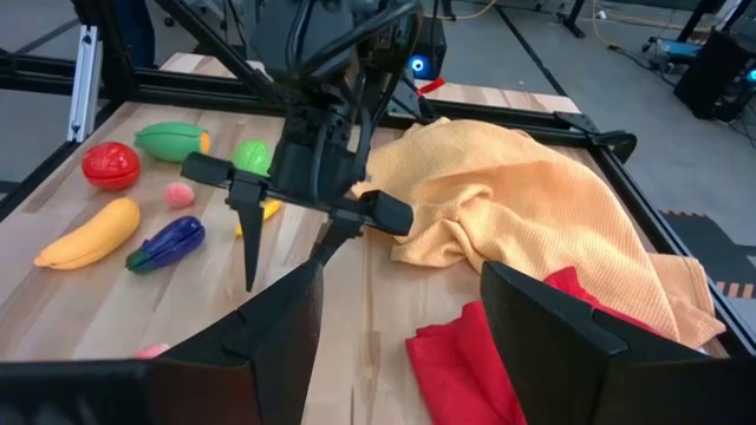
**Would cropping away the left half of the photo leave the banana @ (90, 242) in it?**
No

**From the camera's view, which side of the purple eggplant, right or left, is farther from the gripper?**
Left

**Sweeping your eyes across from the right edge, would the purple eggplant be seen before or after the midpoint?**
After

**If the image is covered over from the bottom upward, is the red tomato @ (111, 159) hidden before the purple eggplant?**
No

